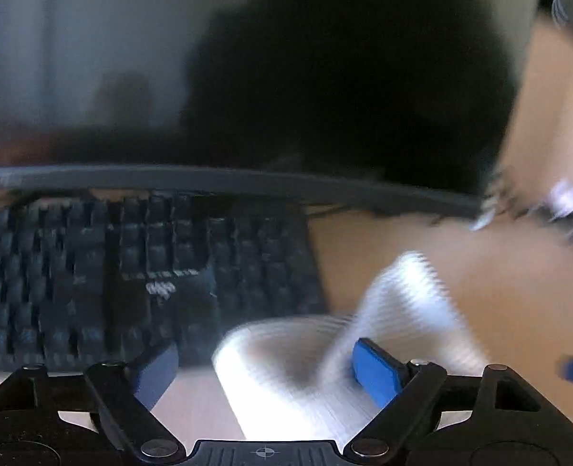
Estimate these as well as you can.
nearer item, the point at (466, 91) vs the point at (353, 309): the point at (466, 91)
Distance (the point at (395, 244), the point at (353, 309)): 11.0 centimeters
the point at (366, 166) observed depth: 21.9 centimeters
